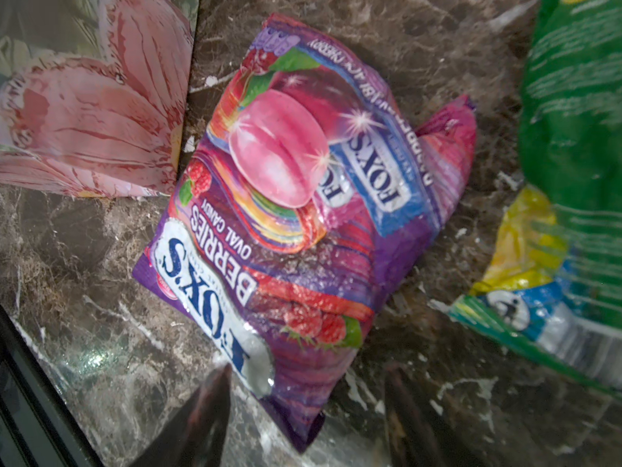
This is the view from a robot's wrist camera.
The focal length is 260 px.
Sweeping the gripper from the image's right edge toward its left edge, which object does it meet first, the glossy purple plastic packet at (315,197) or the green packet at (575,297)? the green packet
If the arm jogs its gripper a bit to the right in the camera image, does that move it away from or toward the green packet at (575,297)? toward
